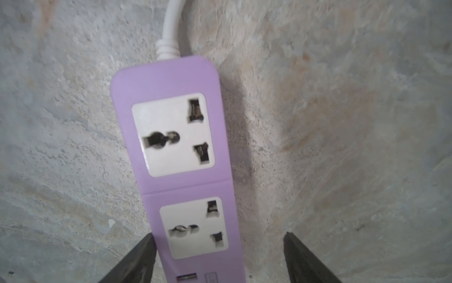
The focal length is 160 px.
In the gripper frame, the vertical correction needed to align with the lilac power strip at column 182, row 174 is 4.4 cm up.
Relative to the end effector, the lilac power strip at column 182, row 174 falls on the left.
The range from the camera to the lilac power strip at column 182, row 174 is 7.6 cm.
